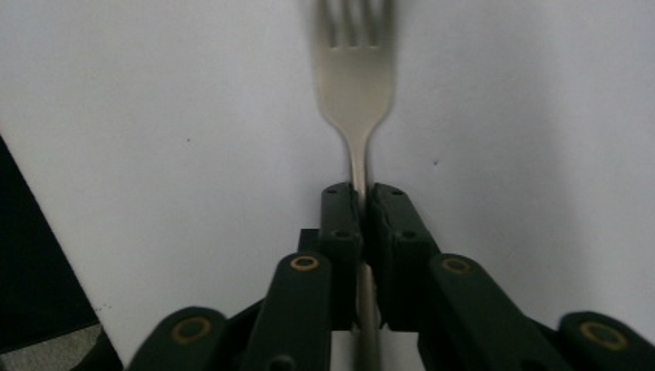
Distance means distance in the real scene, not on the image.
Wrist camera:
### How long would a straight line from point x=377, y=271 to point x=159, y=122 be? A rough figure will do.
0.08 metres

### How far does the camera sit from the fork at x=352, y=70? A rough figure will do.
0.08 metres

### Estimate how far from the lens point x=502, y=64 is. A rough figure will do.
0.10 metres

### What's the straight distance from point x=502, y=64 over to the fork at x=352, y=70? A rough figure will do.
0.05 metres

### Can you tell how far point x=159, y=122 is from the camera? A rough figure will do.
0.10 metres

